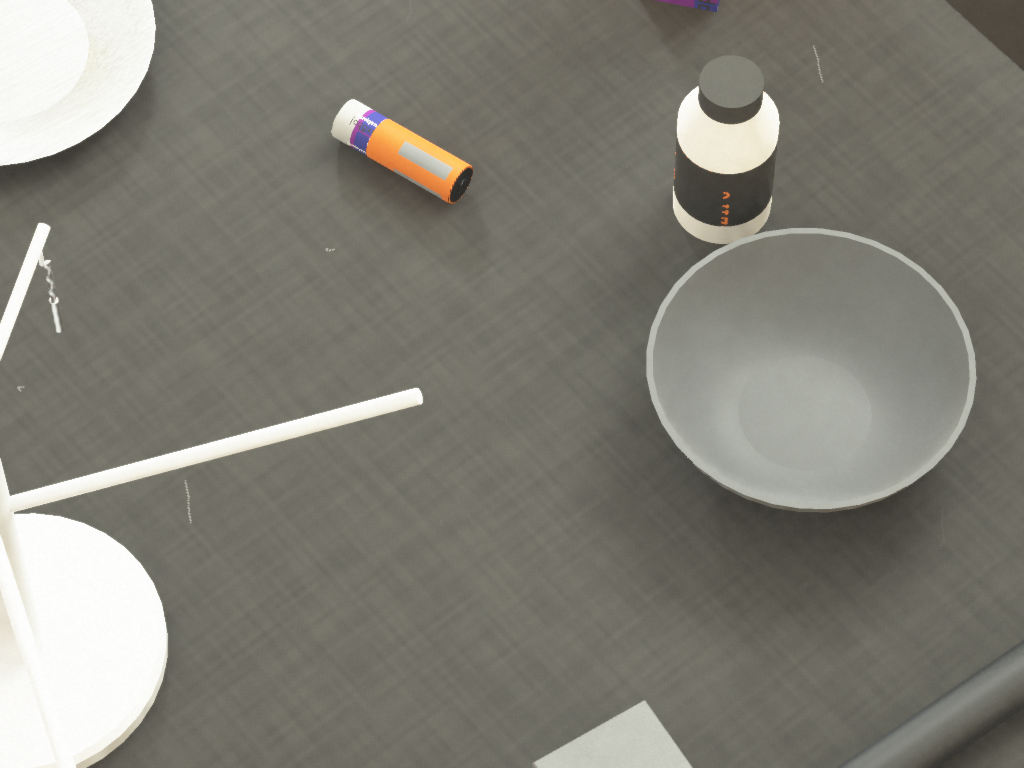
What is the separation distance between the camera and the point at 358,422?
5.566 feet

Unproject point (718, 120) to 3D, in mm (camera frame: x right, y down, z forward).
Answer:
(95, -122, 1677)

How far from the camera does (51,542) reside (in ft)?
5.41

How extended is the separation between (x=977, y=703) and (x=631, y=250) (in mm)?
294

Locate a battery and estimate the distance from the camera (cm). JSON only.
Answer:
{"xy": [402, 151], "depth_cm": 175.2}

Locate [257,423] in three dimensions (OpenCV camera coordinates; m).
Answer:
(-0.119, 0.018, 1.696)

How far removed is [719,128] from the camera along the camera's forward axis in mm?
1680

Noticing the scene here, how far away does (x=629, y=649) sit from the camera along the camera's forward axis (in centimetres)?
163.5

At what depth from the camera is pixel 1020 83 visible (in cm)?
179.6

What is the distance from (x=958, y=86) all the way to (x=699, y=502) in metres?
0.27

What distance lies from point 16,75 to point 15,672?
33.5 centimetres

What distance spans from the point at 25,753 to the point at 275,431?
223mm

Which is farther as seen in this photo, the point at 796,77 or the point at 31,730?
the point at 796,77

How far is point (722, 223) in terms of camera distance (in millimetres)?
1732

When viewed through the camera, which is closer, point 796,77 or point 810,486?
point 810,486

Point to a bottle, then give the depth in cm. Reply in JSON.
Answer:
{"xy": [725, 153], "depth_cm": 168.6}

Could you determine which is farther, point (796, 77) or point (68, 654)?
point (796, 77)

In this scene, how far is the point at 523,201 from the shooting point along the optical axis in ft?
5.78

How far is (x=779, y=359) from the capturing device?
170.9cm
